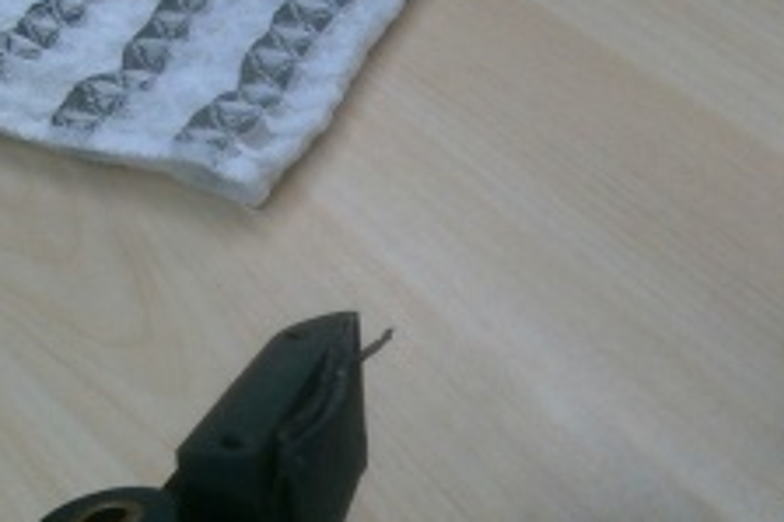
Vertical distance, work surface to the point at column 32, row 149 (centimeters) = 0.0
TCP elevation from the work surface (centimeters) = 3.1
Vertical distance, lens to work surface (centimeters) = 13.4
